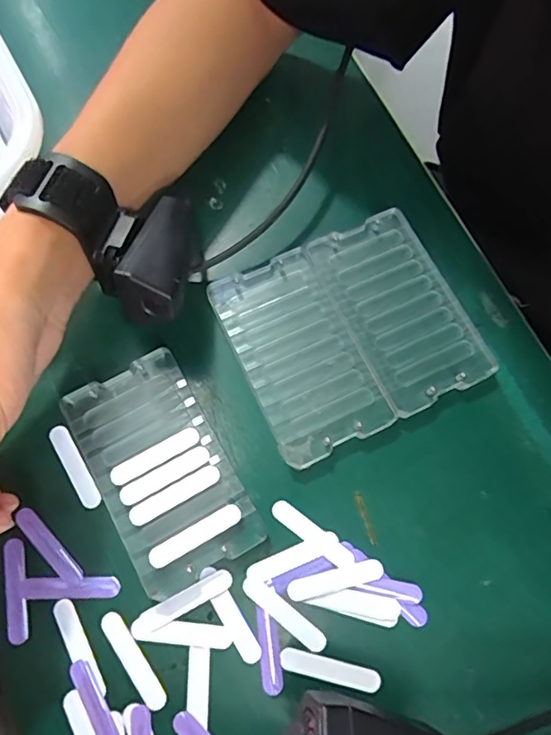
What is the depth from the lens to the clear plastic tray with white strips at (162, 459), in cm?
28.7
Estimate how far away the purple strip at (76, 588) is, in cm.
27.1
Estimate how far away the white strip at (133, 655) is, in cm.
26.1
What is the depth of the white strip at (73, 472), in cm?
29.3
